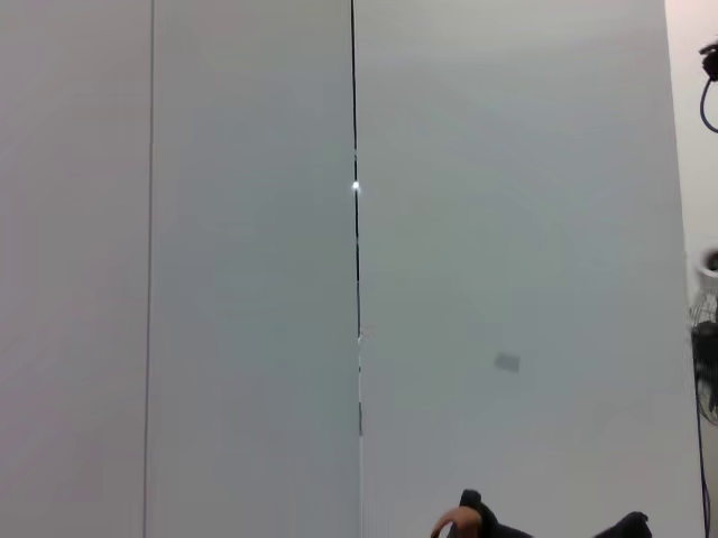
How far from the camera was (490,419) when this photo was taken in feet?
2.765

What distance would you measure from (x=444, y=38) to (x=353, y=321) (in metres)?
0.397

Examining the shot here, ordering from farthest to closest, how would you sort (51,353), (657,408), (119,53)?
(657,408)
(119,53)
(51,353)

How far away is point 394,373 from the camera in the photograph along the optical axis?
89.7cm

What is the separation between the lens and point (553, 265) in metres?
0.830

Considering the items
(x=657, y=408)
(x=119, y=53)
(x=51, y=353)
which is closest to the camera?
(x=51, y=353)

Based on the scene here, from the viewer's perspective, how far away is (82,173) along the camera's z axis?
533 millimetres

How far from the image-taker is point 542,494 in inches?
31.89

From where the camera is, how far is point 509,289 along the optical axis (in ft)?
2.782

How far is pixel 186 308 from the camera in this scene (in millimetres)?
626

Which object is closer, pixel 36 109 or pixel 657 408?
pixel 36 109

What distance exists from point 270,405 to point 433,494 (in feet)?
0.875

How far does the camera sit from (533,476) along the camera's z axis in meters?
0.816

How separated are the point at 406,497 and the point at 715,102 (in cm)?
193.7

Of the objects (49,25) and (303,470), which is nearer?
(49,25)

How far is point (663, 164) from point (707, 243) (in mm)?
1746

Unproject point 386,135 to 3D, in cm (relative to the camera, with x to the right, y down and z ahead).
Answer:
(4.8, -18.8, 93.4)

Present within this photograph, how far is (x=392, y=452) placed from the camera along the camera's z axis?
0.886m

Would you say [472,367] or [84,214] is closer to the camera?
[84,214]

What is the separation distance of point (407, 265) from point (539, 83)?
0.281 meters

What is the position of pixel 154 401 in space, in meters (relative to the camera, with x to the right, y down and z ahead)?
(-0.167, 0.111, 0.584)

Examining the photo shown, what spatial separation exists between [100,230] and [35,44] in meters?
0.143

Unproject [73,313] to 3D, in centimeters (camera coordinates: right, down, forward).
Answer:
(-20.8, 3.1, 51.6)
